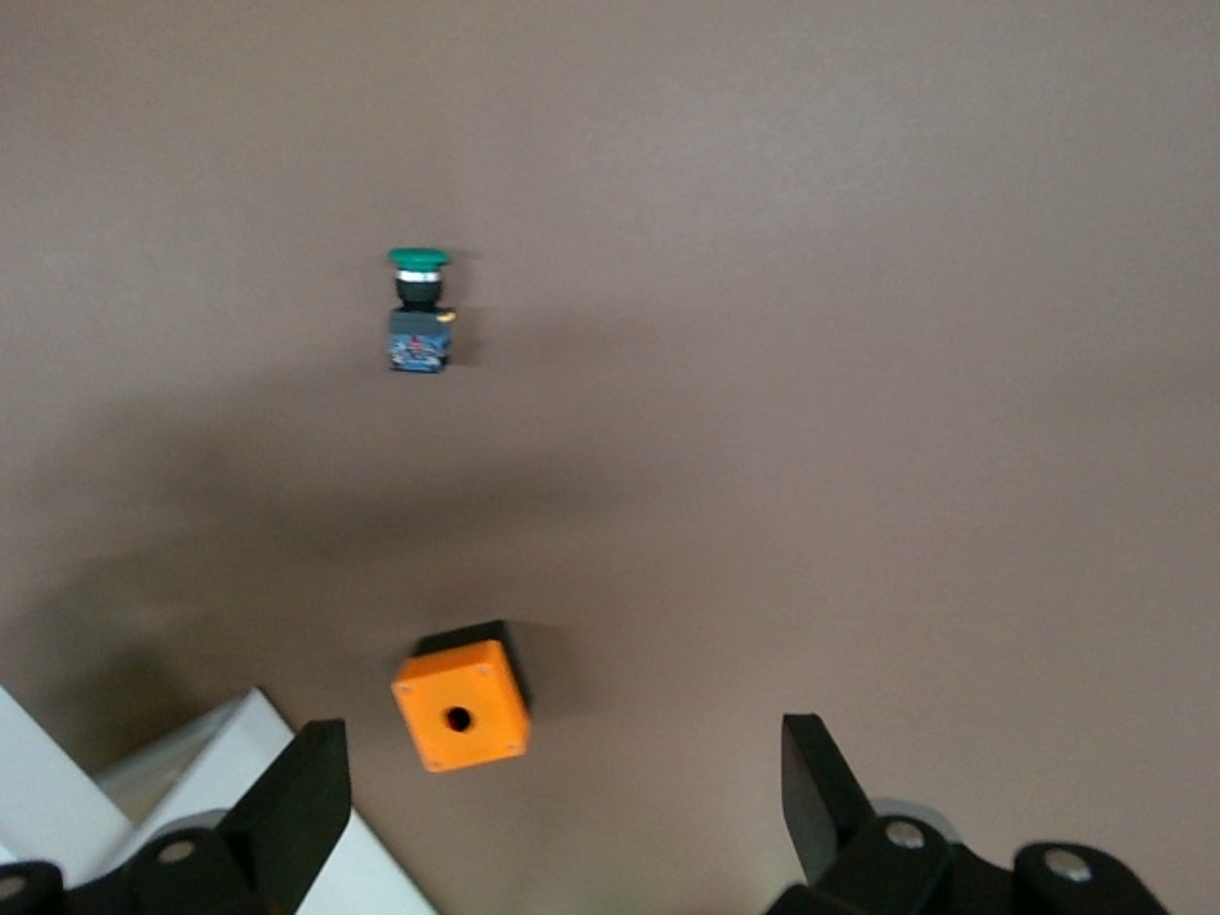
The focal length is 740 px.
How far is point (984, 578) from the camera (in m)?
0.549
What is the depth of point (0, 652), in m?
0.589
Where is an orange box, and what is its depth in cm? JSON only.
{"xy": [464, 704], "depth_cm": 52.1}
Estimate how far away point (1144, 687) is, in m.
0.572
